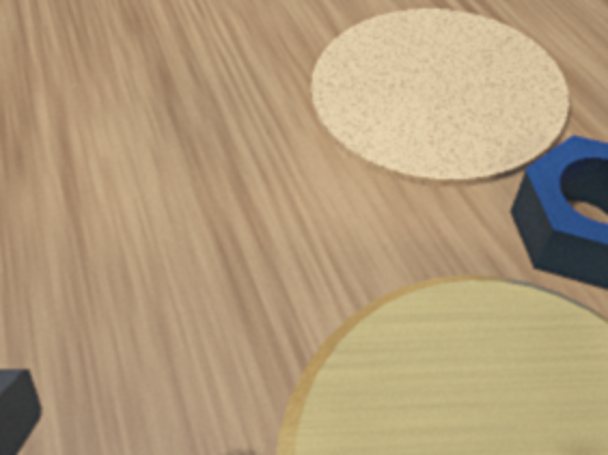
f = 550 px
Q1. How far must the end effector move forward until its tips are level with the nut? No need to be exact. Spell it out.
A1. nine centimetres

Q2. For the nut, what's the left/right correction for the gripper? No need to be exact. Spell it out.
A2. eight centimetres to the right

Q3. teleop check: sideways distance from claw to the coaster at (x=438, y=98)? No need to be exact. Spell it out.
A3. three centimetres to the right

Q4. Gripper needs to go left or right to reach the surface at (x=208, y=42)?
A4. left

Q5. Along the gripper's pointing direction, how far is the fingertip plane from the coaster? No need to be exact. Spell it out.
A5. fourteen centimetres

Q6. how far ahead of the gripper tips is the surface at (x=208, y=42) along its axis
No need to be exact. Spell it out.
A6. seventeen centimetres

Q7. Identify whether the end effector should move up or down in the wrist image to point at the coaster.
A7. up

